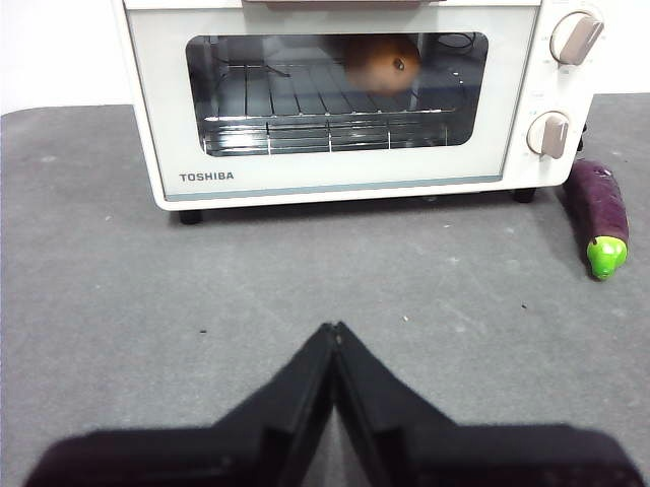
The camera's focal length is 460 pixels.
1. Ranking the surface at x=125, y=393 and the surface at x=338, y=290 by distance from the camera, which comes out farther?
The surface at x=338, y=290.
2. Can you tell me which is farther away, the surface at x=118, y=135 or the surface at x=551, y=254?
The surface at x=118, y=135.
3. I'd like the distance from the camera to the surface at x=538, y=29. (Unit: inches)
~13.4 in.
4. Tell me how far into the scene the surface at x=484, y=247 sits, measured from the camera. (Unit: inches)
~15.0 in.
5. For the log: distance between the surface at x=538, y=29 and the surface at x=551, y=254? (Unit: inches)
~6.7 in.
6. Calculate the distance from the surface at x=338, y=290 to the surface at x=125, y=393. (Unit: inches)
~5.9 in.
